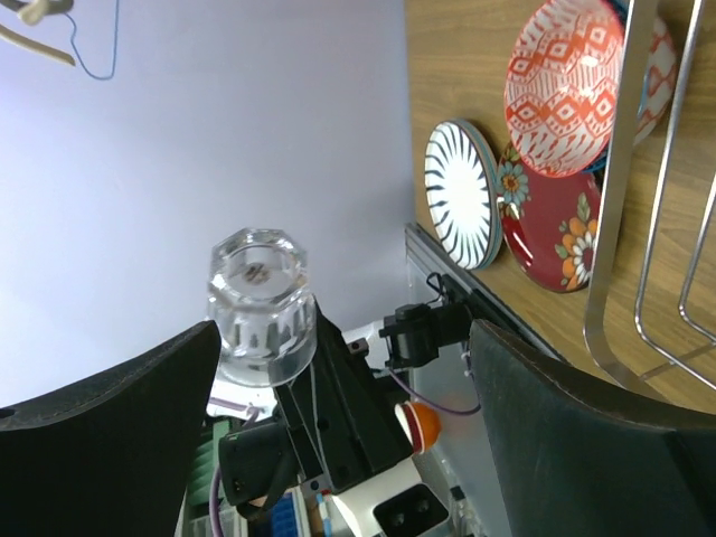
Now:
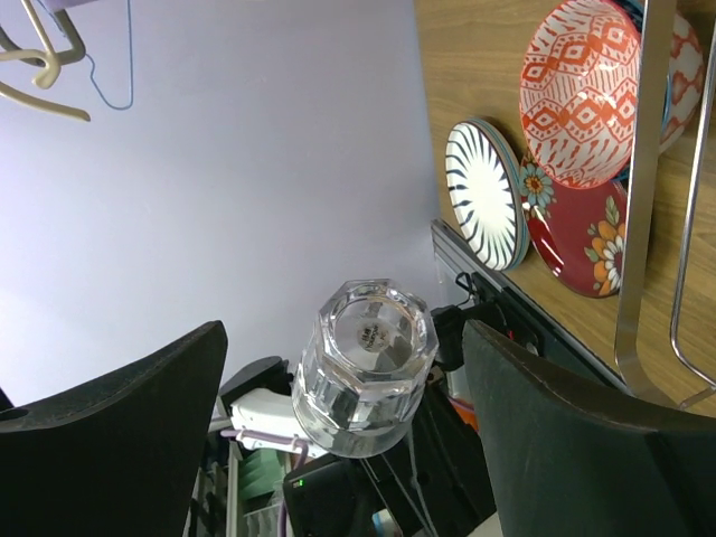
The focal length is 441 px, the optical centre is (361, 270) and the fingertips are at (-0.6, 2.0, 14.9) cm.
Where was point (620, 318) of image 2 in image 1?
[590, 301]
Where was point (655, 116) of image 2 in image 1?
[632, 105]
